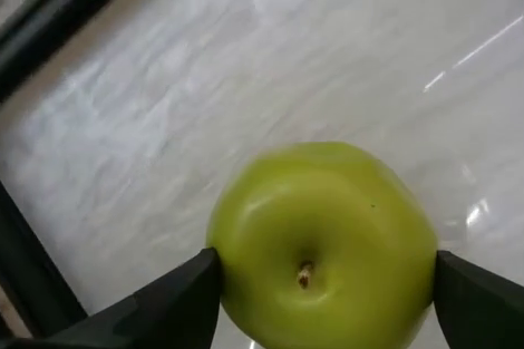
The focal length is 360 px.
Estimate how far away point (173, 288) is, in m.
0.078
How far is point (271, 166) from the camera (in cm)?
10.9
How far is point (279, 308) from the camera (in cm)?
10.7
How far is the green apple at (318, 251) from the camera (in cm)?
10.7
